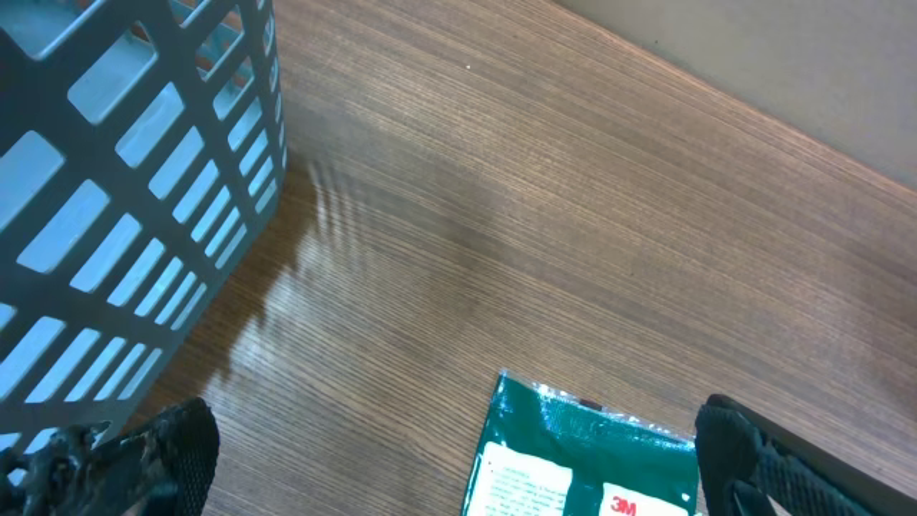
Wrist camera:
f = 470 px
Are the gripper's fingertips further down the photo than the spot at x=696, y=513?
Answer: nope
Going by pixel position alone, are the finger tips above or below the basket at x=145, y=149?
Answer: below
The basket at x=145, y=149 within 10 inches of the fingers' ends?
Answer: yep
